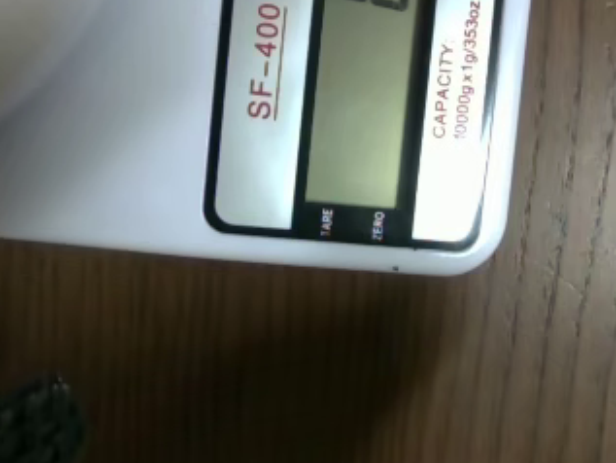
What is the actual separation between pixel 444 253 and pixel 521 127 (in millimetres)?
38

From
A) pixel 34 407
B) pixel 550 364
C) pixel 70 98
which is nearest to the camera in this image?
pixel 34 407

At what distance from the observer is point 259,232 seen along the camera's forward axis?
5.04 inches

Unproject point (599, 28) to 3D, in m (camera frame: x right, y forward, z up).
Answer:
(0.068, 0.139, 0.048)

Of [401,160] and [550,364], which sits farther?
[550,364]

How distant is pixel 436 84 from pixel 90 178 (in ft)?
0.232

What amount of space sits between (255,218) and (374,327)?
0.043m

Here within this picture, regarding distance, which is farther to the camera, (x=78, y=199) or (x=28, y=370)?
(x=28, y=370)

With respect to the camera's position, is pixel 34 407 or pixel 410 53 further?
pixel 410 53

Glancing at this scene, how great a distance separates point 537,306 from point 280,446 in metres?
0.069

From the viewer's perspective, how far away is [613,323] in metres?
0.146

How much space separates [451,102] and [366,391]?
71mm

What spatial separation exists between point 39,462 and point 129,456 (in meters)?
0.064

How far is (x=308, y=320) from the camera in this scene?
0.151 meters

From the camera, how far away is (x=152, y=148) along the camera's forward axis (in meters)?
0.126

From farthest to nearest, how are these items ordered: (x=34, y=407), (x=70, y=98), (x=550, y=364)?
(x=550, y=364)
(x=70, y=98)
(x=34, y=407)

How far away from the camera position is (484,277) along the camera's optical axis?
0.483 ft

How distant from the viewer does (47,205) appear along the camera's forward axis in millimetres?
127

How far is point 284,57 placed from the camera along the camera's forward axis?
12.4 cm

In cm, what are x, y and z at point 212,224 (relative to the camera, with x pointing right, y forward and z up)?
(-1.8, 12.7, 0.1)

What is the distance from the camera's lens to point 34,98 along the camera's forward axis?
0.407ft

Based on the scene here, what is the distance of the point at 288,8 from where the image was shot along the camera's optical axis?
0.123 m

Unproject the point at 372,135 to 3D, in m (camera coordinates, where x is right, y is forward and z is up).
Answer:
(0.013, 0.127, 0.020)
